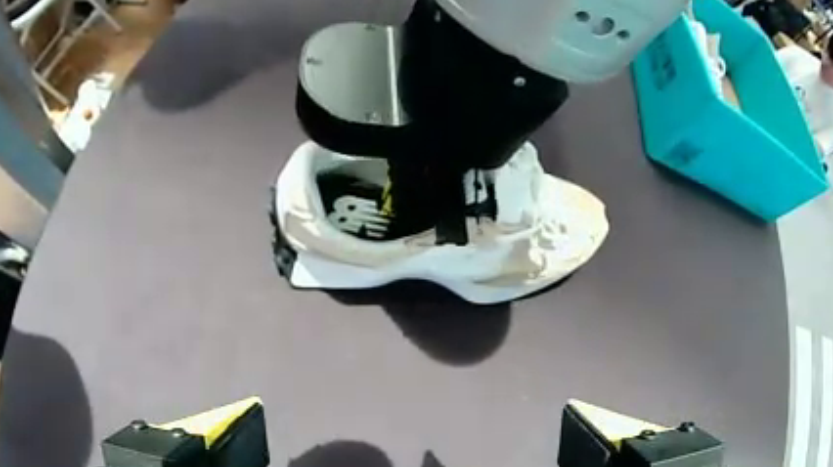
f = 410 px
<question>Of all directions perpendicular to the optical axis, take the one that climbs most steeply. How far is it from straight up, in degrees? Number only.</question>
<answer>65</answer>
